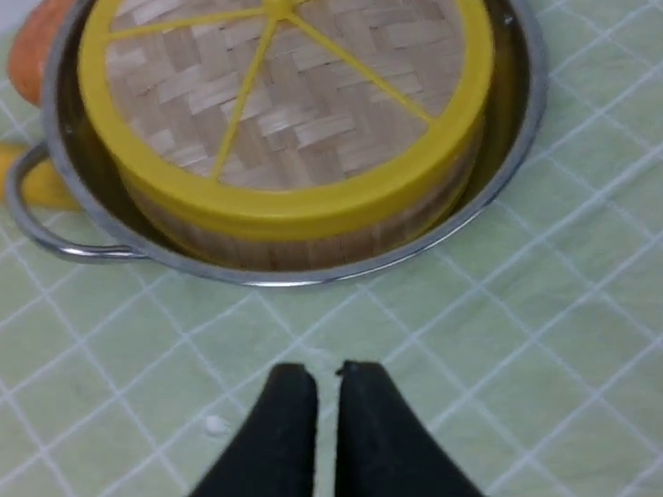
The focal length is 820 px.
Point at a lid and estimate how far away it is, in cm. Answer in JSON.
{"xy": [286, 65], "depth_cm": 39.9}
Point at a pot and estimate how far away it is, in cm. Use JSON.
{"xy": [517, 99], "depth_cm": 42.7}
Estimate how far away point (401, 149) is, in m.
0.382
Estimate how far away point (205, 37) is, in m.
0.415
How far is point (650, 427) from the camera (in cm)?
39.6
